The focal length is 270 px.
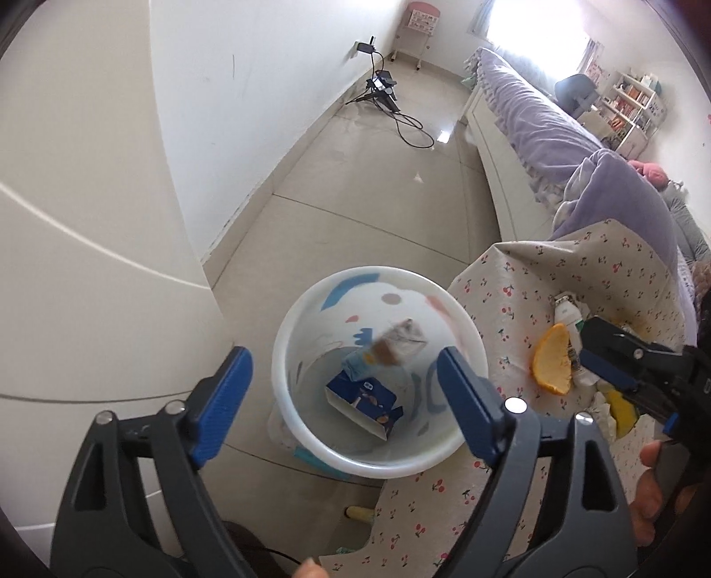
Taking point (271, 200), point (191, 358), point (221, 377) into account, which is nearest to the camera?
point (221, 377)

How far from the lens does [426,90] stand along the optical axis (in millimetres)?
1614

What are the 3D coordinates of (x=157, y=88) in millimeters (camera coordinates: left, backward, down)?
(202, -188, -207)

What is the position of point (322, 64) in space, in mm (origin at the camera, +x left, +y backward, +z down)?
(64, -630, -642)

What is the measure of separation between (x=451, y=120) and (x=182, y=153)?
1.583m

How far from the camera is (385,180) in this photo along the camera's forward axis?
85.5 centimetres

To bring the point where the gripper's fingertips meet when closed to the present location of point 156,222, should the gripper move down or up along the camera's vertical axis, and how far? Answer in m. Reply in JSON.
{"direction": "up", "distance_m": 0.077}

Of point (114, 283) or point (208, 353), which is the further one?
point (208, 353)

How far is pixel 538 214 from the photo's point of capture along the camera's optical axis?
21.93 inches

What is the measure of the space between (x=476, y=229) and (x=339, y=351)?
69.0cm

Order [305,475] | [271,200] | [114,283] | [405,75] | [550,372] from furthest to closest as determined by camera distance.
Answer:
[405,75]
[271,200]
[305,475]
[550,372]
[114,283]

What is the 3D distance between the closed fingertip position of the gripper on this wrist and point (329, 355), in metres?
0.273

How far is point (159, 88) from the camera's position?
0.191 metres

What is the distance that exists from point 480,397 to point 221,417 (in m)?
0.084

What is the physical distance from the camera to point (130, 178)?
121 mm

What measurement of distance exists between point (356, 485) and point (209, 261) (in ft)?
1.676

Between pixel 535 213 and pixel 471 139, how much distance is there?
0.947 metres

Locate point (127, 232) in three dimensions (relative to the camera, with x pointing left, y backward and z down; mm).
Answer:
(139, -134, -31)

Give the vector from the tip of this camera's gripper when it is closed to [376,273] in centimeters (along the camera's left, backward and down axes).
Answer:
(-3.1, -12.9, -4.1)

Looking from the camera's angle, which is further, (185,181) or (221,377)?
(185,181)

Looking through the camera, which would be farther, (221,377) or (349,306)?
(349,306)

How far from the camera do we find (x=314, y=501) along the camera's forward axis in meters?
0.368

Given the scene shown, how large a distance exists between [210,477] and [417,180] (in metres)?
1.019

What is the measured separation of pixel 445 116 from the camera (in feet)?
4.486

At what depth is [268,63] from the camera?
1.232 ft

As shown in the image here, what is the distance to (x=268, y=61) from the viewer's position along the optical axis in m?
0.369

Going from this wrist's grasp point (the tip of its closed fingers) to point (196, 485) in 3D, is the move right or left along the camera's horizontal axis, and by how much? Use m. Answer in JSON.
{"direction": "left", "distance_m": 0.034}
